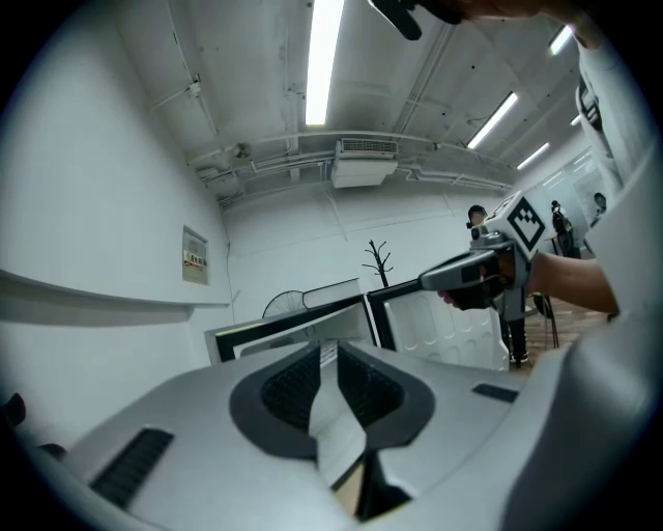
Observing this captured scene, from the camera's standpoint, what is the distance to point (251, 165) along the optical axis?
165.3 cm

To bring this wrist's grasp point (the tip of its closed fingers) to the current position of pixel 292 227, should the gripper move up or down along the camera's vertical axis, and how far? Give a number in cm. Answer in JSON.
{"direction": "up", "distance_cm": 58.2}

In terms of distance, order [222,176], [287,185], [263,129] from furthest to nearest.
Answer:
1. [287,185]
2. [222,176]
3. [263,129]

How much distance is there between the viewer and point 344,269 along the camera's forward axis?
7.178ft

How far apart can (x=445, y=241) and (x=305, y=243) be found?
2.631 meters

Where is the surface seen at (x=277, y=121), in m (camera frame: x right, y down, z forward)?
(-0.608, -1.648, 1.387)

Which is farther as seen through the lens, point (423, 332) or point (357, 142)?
point (357, 142)

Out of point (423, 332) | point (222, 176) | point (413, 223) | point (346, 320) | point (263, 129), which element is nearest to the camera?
point (423, 332)

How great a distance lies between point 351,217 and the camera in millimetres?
2388

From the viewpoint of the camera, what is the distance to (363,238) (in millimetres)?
2340

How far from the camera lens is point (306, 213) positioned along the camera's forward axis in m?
2.286

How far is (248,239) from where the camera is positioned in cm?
207.0

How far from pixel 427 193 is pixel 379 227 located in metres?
1.571

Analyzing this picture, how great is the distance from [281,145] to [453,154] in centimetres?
331.4

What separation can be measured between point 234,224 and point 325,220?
137.5 centimetres

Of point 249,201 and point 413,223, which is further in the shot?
point 413,223

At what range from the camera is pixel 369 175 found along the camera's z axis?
7.182 feet

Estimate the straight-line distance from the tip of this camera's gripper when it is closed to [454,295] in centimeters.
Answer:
20.4

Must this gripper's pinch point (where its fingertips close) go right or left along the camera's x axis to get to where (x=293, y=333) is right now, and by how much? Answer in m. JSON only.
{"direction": "left", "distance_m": 0.130}

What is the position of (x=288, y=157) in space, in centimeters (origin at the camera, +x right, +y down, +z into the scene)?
(-54.5, -141.7, 180.1)

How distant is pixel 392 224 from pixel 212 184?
9.064ft

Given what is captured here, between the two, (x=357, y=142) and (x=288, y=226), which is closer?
(x=357, y=142)

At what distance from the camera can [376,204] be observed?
8.246 ft

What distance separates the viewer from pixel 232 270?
1.939 m

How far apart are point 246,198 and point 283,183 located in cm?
63.9

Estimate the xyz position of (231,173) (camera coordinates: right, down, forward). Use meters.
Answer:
(-1.259, -1.160, 1.649)

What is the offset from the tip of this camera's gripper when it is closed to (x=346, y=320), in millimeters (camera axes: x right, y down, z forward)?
(48, 138, 394)
